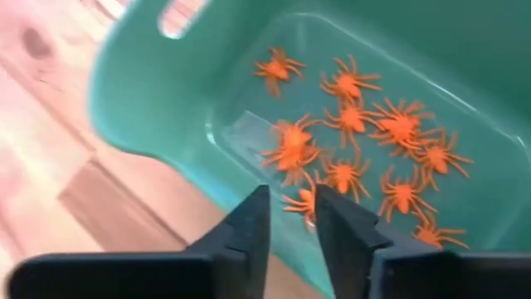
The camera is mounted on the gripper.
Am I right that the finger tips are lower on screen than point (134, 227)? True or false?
false
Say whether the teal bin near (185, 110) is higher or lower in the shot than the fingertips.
higher
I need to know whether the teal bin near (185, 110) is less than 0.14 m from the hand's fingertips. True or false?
true
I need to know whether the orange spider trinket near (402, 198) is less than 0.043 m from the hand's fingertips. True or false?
false
